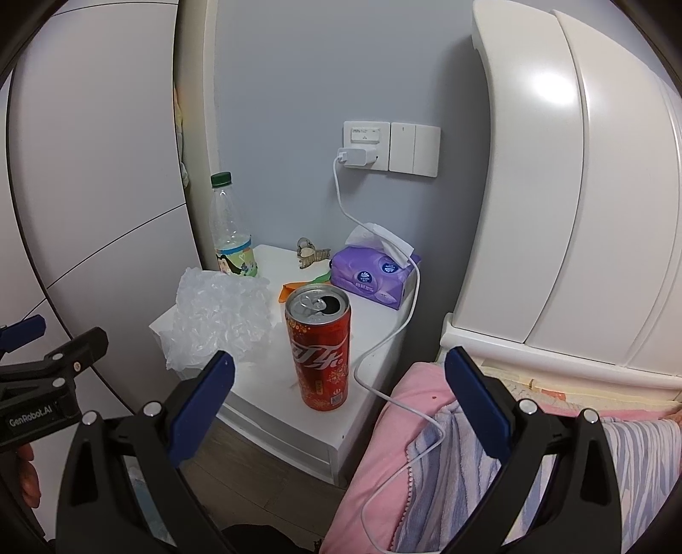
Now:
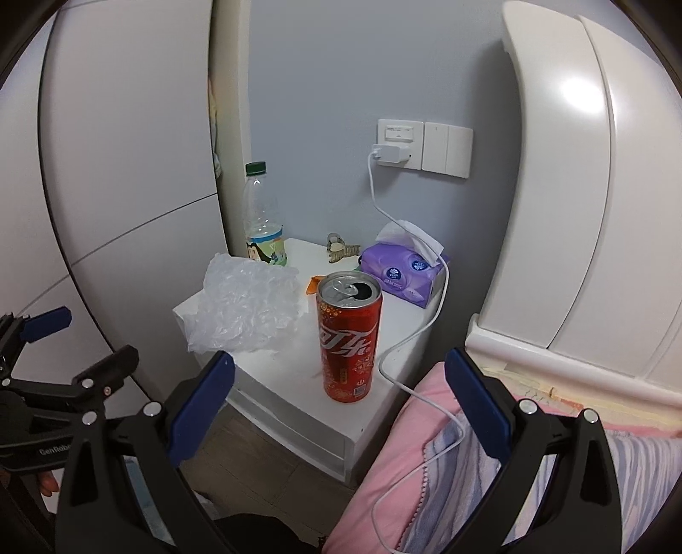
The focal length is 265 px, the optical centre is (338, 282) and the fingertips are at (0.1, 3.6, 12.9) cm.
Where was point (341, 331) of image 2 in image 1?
[312, 346]
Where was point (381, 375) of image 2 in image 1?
[357, 383]
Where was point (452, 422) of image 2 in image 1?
[431, 424]
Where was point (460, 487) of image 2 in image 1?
[445, 485]
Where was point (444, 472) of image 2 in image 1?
[428, 471]
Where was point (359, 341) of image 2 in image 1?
[330, 355]
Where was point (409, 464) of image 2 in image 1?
[393, 465]
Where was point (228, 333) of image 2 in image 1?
[203, 349]
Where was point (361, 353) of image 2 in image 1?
[334, 365]
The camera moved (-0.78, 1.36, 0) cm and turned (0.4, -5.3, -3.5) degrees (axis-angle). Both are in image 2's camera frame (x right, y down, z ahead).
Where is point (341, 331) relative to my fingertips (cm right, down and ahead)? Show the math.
Match in image 1: (312, 346)
Lens distortion: small
Without the rotation = (312, 346) rotated by (-0.4, 5.3, 3.5) degrees = (333, 347)
Parallax in y = 347 - 331 = 16 px
Pixels from centre = 347 - 282 = 65 px
Depth = (focal length * move down - pixels from centre * move ahead) / parallax = (265 * 1.36 - 65 * 0) / 16 = (360.4 - 0) / 16 = 360.4 / 16 = 22.5 cm
Right of the camera = (x - centre x) * depth / focal length = (341 - 338) * 22.5 / 265 = 0.3 cm
Down from the camera = (y - centre y) * depth / focal length = (331 - 282) * 22.5 / 265 = 4.2 cm
From the fingertips = (right, down, depth) - fingertips = (0.3, 4.2, 22.5) - (0.1, 3.6, 12.9) = (0.2, 0.6, 9.6) cm
Would closing now pinch that exact spot? no
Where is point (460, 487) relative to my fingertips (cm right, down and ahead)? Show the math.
Match in image 1: (445, 485)
Lens distortion: too large to triangulate
Depth by eye: about 18.8 cm
Right of the camera: about 12.6 cm
Down from the camera: about 21.1 cm
From the fingertips = (right, down, depth) - fingertips = (12.6, 21.1, 18.8) - (0.1, 3.6, 12.9) = (12.5, 17.5, 5.9) cm
Would closing now pinch that exact spot? no
